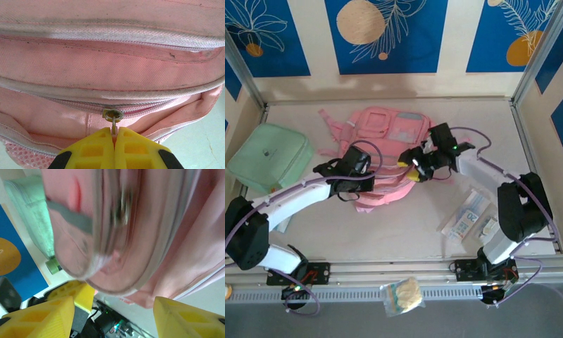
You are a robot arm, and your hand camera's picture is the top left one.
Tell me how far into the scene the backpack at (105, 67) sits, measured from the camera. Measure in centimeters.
around 9.3 cm
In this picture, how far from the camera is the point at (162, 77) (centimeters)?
around 9.7 cm
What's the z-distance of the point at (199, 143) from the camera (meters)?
around 0.237 m
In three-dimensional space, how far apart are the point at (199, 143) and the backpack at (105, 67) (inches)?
around 9.5 in
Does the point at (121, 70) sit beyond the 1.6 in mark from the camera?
yes
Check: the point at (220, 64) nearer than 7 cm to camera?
no
